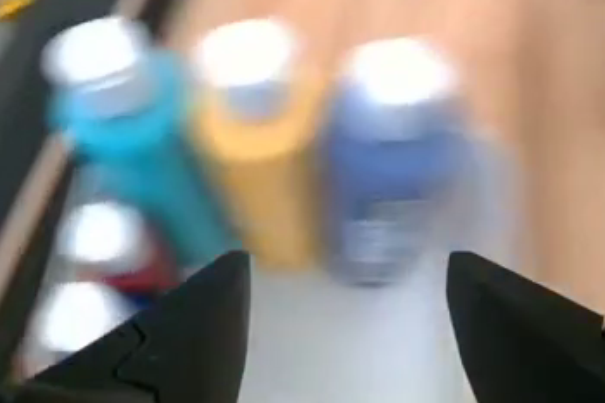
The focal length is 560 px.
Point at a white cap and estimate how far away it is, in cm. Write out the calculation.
Position in the image: (246, 51)
Edge pixels: (245, 21), (245, 118)
Size in pixels = 118 − 21 = 97 px
True size ≈ 3.2 cm
Depth = focal length × true size ÷ size in pixels = 560 × 3.2 ÷ 97 = 18.5 cm
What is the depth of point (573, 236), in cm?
31.8
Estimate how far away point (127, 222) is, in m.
0.22
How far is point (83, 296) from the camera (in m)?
0.21
